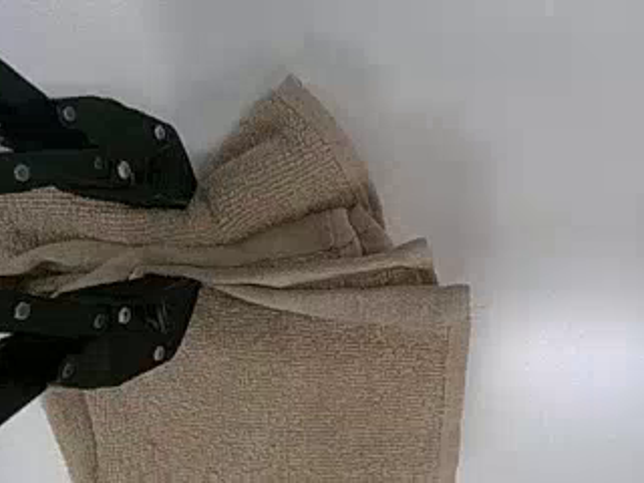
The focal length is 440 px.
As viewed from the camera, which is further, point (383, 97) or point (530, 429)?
point (530, 429)

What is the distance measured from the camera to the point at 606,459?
0.294 metres

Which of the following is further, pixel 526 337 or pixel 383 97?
pixel 526 337

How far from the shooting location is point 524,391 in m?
0.277

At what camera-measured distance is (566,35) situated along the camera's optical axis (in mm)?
212

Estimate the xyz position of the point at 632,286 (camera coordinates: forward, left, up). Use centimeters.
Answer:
(25.2, -18.9, -2.8)

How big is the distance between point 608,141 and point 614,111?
16 mm

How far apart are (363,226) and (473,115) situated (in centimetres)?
8.4

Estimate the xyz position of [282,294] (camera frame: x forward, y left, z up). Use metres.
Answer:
(0.213, 0.018, -0.026)

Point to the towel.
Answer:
(320, 393)

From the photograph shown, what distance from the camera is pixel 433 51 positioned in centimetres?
22.0

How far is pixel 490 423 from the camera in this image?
11.26 inches

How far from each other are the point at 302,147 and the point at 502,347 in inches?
6.80

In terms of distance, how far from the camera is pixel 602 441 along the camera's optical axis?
0.289 metres

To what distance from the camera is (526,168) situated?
9.12 inches

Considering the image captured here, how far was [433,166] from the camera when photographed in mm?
235

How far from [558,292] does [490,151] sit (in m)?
0.098

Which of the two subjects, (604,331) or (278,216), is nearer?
(278,216)
